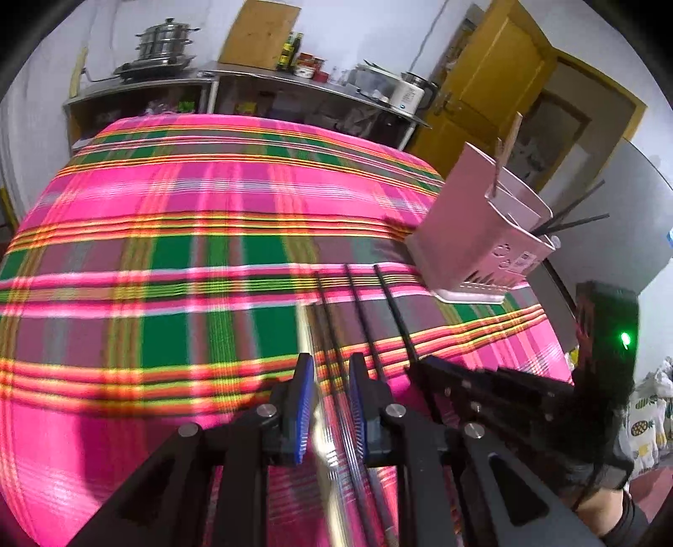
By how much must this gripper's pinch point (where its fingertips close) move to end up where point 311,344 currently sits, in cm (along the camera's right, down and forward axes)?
(-1.5, 0.0, 4.5)

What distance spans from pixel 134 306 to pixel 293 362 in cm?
11.9

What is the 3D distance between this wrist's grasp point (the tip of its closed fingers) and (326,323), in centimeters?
6.1

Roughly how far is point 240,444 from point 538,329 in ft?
1.41

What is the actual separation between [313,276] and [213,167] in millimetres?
195

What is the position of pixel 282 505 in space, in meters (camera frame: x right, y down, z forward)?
(-0.029, 0.117, 0.106)

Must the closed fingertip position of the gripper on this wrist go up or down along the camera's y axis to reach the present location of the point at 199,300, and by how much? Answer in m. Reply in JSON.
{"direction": "up", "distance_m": 0.031}

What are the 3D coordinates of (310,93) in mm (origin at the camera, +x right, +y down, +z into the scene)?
(-132, -1148, 1143)

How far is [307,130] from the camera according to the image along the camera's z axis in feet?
1.45

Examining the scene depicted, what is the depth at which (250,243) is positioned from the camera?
0.687ft

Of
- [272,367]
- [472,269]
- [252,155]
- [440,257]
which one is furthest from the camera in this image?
[252,155]

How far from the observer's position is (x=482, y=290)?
0.26 metres

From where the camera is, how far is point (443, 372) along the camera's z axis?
16.3 cm

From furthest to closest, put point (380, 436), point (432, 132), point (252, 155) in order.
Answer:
point (432, 132) > point (252, 155) > point (380, 436)

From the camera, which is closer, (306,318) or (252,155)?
(306,318)

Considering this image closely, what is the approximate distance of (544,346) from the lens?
0.29 m

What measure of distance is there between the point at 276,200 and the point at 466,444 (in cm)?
26.3

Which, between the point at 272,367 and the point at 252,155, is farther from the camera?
the point at 252,155

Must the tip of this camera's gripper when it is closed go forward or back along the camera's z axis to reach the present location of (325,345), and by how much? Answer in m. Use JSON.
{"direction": "forward", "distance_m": 0.048}

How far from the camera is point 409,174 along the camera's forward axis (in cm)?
46.9

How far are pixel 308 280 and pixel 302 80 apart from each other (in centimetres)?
122.3

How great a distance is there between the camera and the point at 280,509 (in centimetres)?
10.4

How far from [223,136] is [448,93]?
56.19 inches

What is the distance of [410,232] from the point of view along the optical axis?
0.32m

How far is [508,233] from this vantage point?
0.18m

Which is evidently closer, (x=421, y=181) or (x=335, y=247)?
(x=335, y=247)

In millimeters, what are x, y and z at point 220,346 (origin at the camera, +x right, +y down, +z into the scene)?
(-72, 33, 151)
